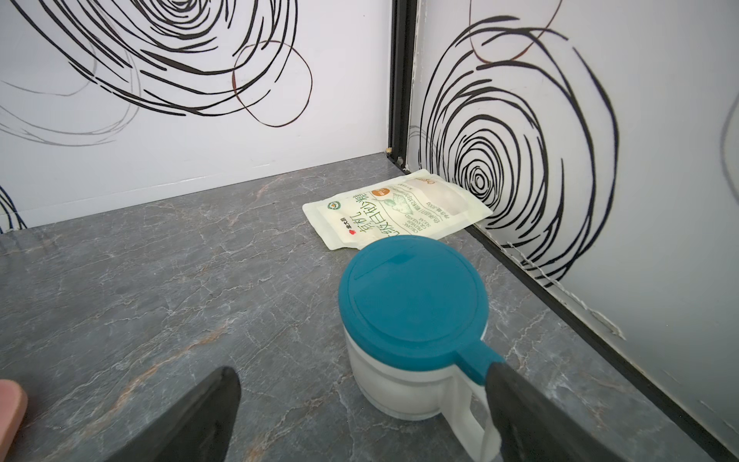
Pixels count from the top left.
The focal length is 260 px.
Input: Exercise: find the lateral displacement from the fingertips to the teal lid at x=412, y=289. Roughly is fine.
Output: Best guess: 3 centimetres to the right.
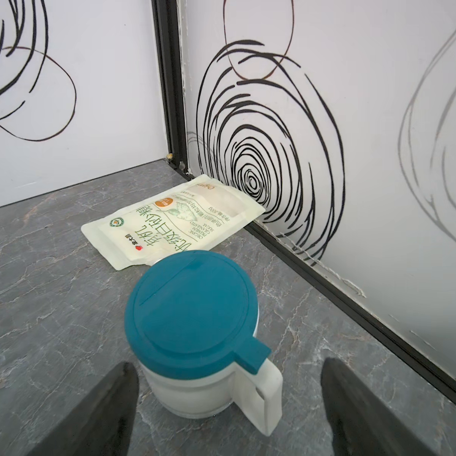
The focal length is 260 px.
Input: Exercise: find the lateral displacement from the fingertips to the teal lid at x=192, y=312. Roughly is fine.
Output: Best guess: 2 centimetres to the left.
